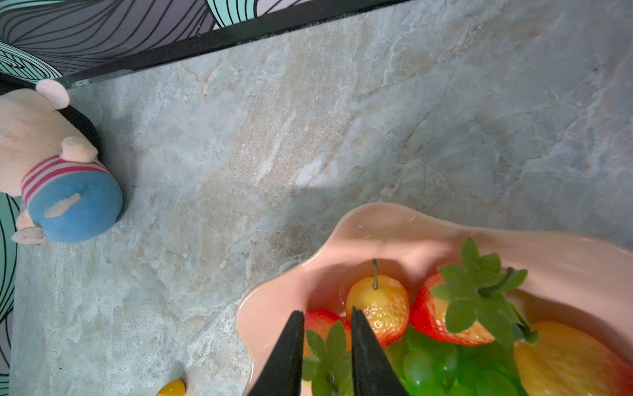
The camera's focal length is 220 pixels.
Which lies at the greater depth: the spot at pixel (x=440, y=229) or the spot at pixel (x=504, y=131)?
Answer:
That's the spot at pixel (x=504, y=131).
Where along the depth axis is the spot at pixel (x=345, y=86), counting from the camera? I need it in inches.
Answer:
7.7 inches from the camera.
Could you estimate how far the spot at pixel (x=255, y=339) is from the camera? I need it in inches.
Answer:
The camera is 5.8 inches from the spot at pixel (x=255, y=339).
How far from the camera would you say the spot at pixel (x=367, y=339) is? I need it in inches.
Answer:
About 3.1 inches.
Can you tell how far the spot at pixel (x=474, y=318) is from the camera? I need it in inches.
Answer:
It's about 4.0 inches away.
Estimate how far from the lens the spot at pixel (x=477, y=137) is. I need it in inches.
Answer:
Close to 6.3 inches.
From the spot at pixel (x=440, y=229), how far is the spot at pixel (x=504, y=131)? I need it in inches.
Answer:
Close to 3.7 inches.
